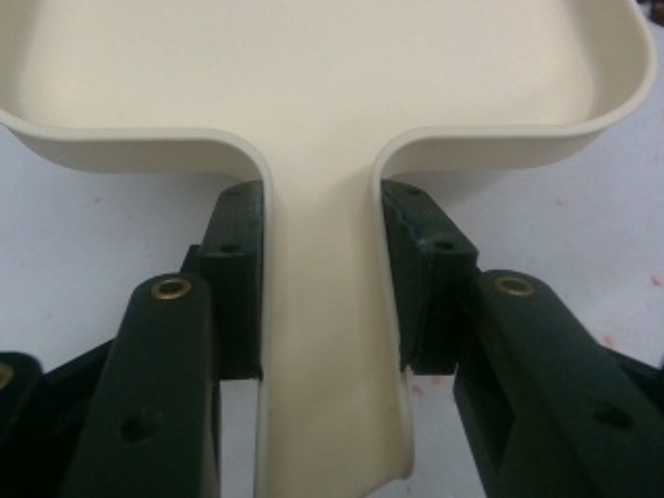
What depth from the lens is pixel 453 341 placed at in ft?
0.241

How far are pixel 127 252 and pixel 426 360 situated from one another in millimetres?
144

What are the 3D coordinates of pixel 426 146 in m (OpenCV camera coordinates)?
(0.020, -0.022, 0.099)

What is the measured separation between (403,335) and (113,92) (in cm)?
9.6

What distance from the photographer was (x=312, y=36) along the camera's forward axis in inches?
5.03

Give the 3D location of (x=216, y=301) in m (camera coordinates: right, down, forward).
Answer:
(-0.018, 0.008, 0.067)

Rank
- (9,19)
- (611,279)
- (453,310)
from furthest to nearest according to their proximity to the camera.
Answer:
(611,279) → (9,19) → (453,310)

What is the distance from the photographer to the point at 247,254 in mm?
67

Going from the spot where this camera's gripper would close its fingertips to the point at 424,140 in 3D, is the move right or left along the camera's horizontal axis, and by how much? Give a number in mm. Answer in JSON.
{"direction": "right", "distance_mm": 23}

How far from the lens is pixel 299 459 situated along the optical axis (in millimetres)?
85

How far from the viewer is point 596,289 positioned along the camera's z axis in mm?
167

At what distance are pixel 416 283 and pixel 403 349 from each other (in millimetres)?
14

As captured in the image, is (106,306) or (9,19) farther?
(106,306)

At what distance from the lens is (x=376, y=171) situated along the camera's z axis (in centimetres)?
9.7

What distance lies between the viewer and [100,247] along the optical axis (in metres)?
0.179

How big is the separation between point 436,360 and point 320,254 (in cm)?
3.7

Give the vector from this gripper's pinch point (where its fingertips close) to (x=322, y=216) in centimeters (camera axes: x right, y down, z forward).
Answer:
(0.1, -0.3, -0.4)

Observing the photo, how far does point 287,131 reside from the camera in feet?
0.366

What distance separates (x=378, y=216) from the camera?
0.307 ft

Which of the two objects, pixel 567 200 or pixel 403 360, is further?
pixel 567 200

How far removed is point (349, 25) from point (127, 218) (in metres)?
0.117

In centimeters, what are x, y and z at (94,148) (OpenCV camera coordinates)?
(-4.9, -2.1, 9.0)

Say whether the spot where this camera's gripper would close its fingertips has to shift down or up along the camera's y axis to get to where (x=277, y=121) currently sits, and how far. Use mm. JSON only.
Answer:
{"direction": "up", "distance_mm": 28}

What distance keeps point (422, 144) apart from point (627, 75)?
0.184 feet

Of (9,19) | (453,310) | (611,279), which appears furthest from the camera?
(611,279)

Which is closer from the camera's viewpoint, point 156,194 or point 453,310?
point 453,310

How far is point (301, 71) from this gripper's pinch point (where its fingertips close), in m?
0.046
